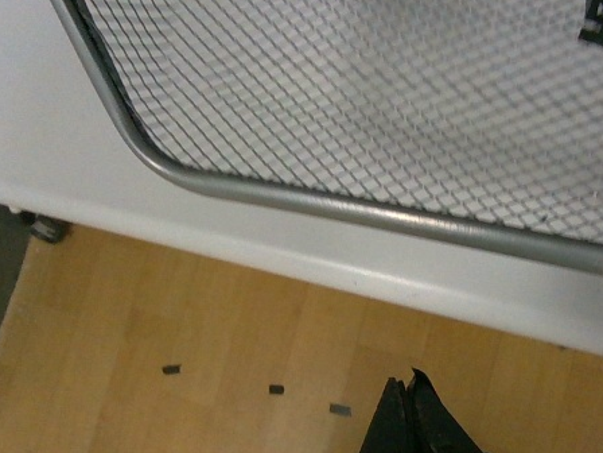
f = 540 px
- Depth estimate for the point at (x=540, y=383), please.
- Around 817 millimetres.
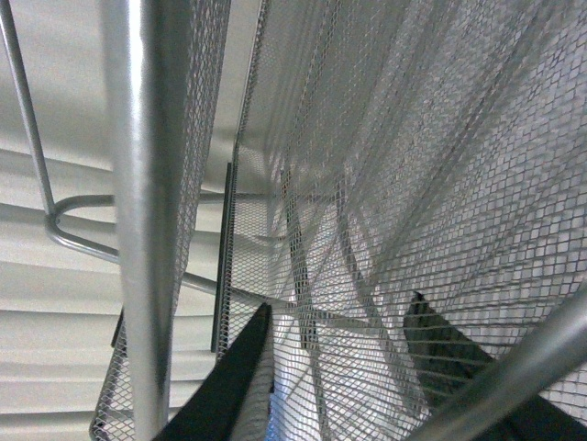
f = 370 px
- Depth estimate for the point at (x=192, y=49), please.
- Around 75 millimetres.
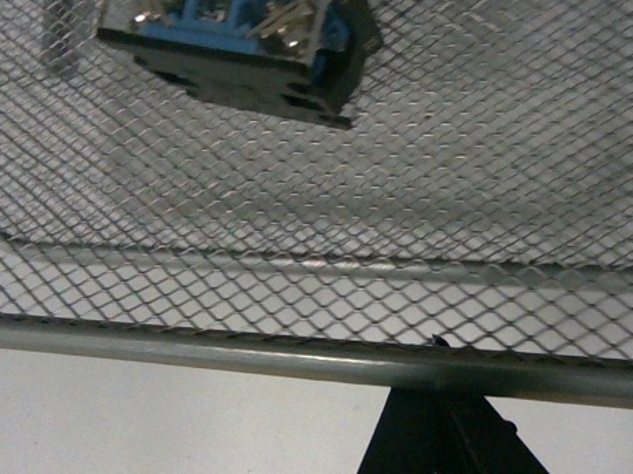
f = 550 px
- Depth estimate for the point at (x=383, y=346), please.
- Around 84 millimetres.
